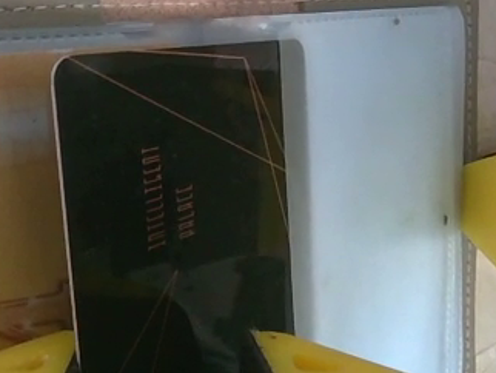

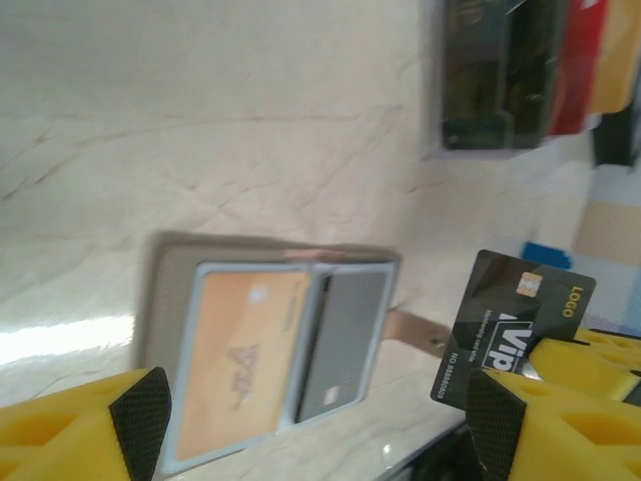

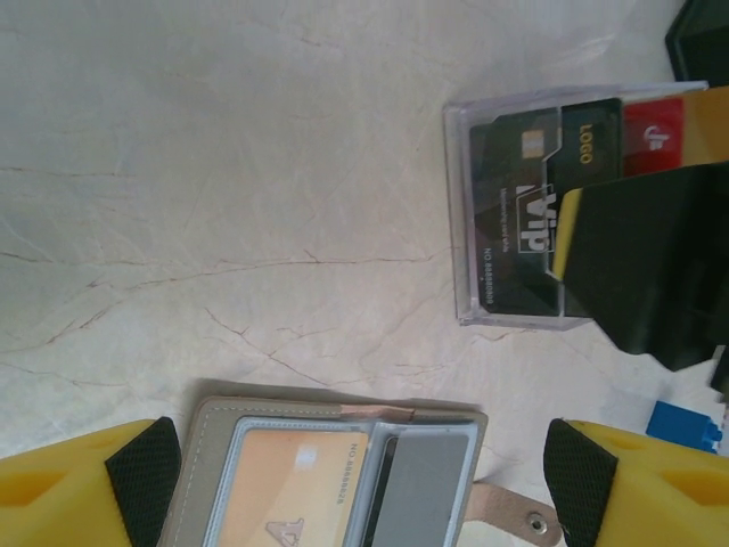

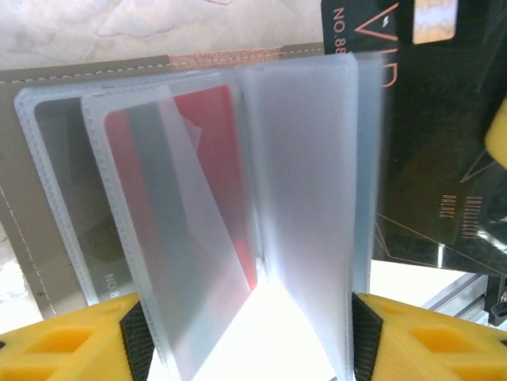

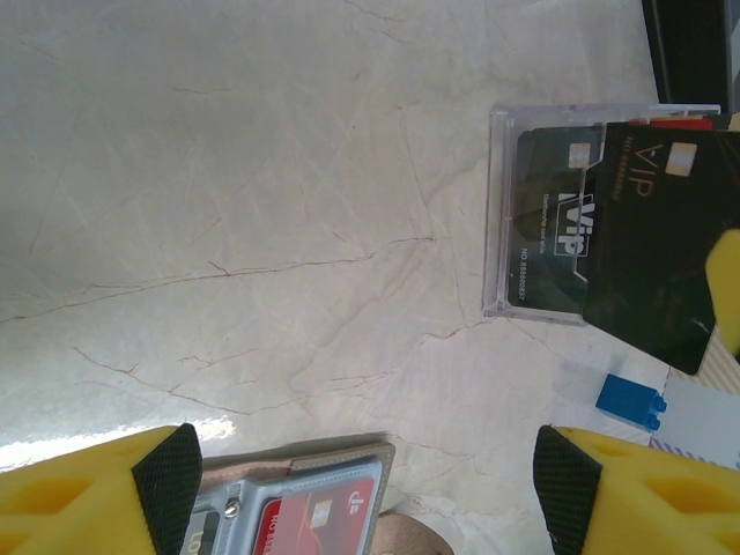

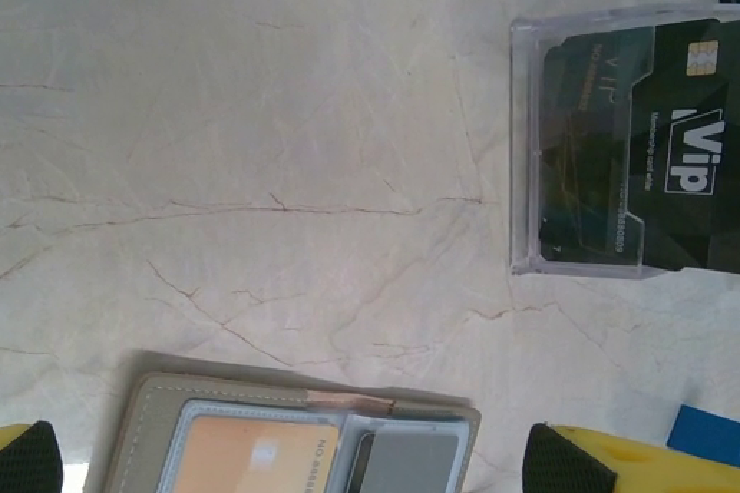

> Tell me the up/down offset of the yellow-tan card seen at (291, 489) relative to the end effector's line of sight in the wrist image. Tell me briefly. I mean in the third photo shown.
A correction of 2.9 in down.
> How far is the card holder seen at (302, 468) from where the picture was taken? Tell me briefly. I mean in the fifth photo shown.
6.7 in from the camera.
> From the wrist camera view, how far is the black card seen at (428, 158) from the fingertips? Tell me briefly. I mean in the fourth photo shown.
Estimated at 2.7 in.
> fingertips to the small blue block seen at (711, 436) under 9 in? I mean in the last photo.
no
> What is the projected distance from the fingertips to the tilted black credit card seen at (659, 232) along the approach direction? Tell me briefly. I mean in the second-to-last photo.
4.2 in or so.
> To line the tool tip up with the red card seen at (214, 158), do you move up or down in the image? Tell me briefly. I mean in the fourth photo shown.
Up, in its own frame.
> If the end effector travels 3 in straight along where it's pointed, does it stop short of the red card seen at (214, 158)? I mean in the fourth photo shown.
no
